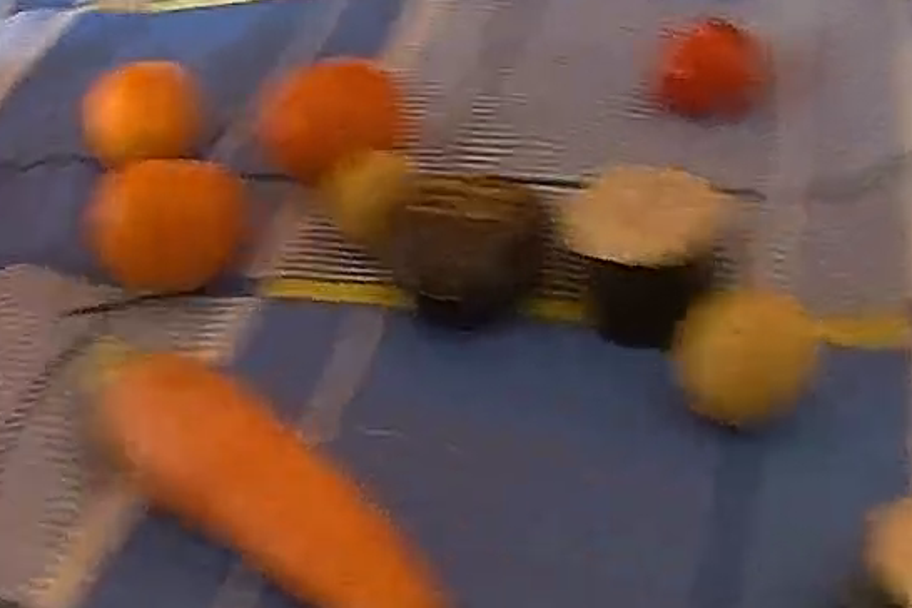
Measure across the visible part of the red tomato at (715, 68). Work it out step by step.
Actual size ~ 3.1 cm
Edge pixels: (657, 68), (767, 68)
Size in the image = 767 - 657 = 110 px
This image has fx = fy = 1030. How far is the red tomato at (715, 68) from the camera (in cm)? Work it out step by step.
Distance from the camera = focal length * actual size / size in the image = 1030 * 3.1 / 110 = 29.0 cm
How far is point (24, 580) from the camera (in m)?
0.197
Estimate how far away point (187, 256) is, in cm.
24.5
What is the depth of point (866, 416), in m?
0.208
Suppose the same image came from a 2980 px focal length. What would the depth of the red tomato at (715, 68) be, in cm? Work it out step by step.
Distance from the camera = focal length * actual size / size in the image = 2980 * 3.1 / 110 = 84.0 cm
